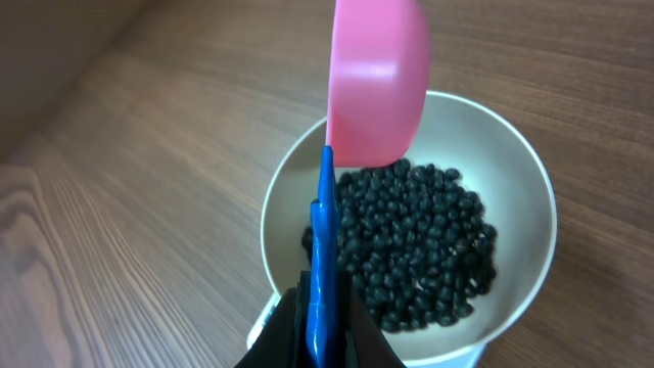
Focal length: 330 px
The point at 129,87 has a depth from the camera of 58.7 centimeters.
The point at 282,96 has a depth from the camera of 42.3 centimeters.
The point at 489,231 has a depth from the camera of 21.8 centimeters.
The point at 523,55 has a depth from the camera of 31.9 centimeters.
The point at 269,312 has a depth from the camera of 28.3 centimeters.
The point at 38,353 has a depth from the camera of 39.1 centimeters.
